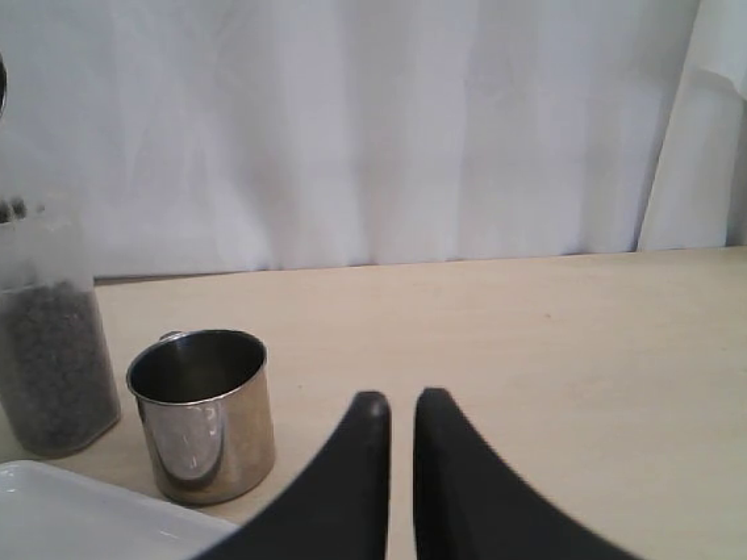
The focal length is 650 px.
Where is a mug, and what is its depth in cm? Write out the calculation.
Position in the image: (199, 384)
Endpoints: (193, 332), (208, 503)
Span in pixels = sqrt((208 - 193)^2 + (503 - 332)^2) = 172 px
Real span: about 11.0 cm
Distance from the camera = focal length * real span / span in pixels = 650 * 11.0 / 172 = 41.6 cm
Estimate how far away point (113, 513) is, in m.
0.396
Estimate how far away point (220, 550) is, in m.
0.065
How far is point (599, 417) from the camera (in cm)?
47.6
